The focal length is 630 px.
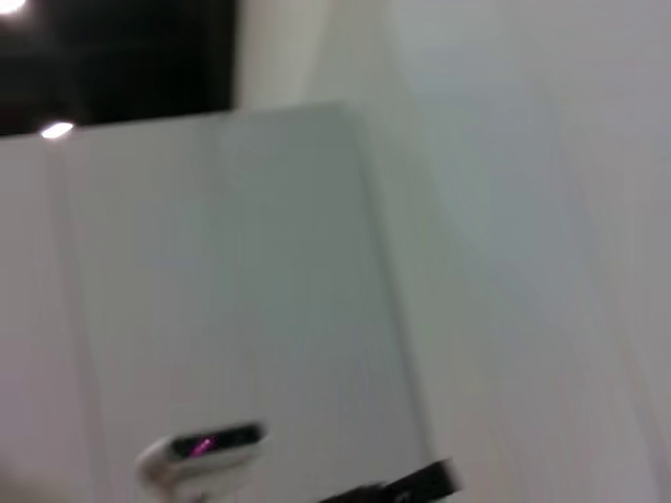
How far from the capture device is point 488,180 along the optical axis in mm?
955

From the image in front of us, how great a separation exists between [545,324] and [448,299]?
32.1 cm

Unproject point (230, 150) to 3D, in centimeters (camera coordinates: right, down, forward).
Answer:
(-27.3, -25.1, 154.1)

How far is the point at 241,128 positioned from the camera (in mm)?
1560

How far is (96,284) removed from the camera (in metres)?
1.43

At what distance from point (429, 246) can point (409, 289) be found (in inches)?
6.87

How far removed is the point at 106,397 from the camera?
1.37 m

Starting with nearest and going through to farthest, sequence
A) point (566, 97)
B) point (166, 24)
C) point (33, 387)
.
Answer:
1. point (566, 97)
2. point (33, 387)
3. point (166, 24)

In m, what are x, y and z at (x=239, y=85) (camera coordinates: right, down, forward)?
(-0.526, -0.861, 3.256)

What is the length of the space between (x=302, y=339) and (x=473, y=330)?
1.564 feet

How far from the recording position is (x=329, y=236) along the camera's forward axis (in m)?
1.51

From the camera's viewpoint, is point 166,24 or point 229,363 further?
point 166,24

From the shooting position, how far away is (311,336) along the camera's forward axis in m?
1.45

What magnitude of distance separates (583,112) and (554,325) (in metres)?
0.29

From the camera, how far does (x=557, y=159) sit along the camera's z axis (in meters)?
0.78

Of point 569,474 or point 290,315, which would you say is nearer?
point 569,474

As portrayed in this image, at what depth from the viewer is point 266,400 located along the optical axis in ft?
4.59

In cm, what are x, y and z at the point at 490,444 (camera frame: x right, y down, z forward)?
(25.3, 32.9, 109.7)

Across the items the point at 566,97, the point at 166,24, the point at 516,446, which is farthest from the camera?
the point at 166,24

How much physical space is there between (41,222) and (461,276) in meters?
0.96

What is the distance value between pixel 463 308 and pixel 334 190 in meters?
0.54

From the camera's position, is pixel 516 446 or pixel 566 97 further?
pixel 516 446

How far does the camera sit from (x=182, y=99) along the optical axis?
15.173 feet
